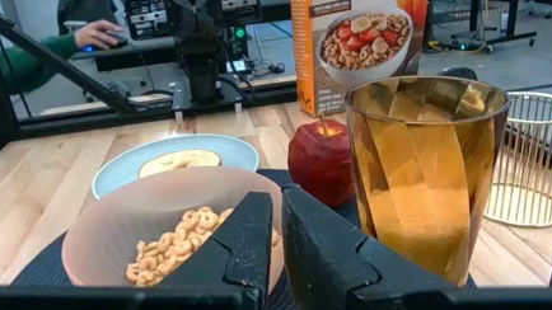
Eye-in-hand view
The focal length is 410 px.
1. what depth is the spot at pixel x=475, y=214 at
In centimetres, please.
25.0 centimetres.
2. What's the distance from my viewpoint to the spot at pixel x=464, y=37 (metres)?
4.385 metres.
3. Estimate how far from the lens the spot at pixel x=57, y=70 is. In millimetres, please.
661 millimetres.
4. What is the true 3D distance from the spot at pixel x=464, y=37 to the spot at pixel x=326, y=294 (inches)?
192.8 inches.
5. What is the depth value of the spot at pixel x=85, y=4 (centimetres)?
347.8 centimetres.
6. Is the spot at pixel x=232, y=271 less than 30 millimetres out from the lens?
No.
